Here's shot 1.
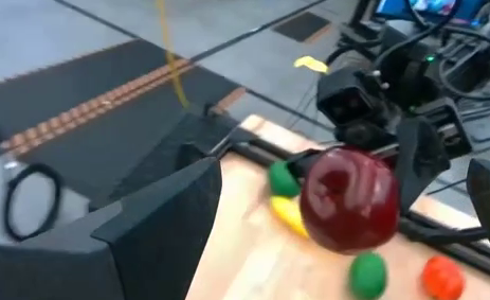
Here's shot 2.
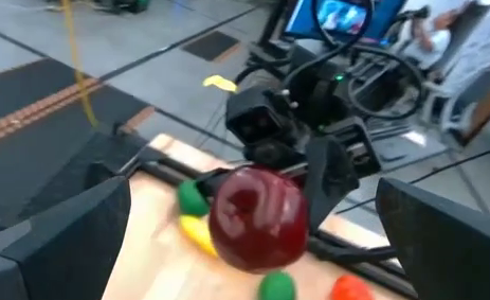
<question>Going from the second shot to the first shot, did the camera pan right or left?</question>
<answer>left</answer>
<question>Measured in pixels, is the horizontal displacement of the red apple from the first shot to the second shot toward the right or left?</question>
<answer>left</answer>
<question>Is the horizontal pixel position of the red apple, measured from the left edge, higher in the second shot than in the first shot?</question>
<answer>no</answer>
